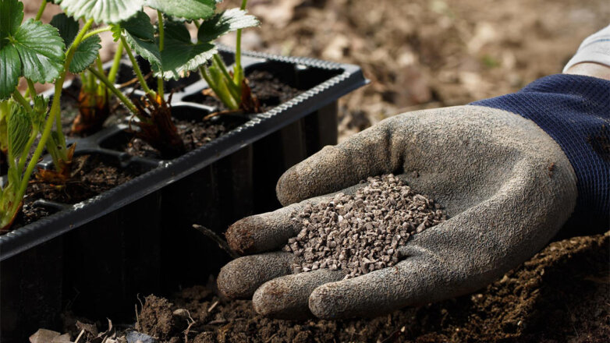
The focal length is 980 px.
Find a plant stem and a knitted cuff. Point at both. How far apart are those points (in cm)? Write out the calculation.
Plant stem: at (51, 115), depth ≈ 47.2 cm
Knitted cuff: at (573, 133), depth ≈ 50.2 cm
Gap in the image plane ≈ 26.0 cm
Depth gap = 50.2 - 47.2 = 3.0 cm
Total distance = sqrt(gap in the image plane^2 + depth gap^2) = sqrt(26.0^2 + 3.0^2) = 26.2 cm
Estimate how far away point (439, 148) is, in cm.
49.5
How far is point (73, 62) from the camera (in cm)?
46.7
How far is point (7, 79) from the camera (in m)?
0.43
